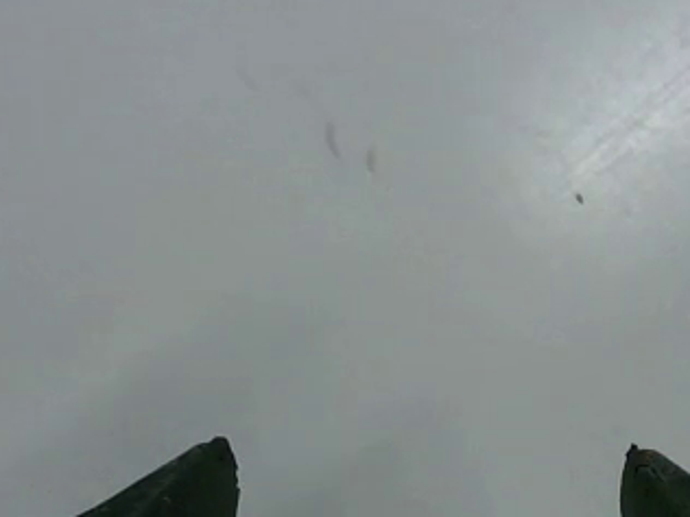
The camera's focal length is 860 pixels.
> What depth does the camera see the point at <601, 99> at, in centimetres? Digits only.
32.4
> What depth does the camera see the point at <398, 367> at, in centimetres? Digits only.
33.3
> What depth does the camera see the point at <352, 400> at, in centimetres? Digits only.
33.6
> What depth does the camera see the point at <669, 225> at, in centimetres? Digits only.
32.0
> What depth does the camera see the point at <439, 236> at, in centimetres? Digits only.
33.1
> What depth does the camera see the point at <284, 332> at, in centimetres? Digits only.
33.8
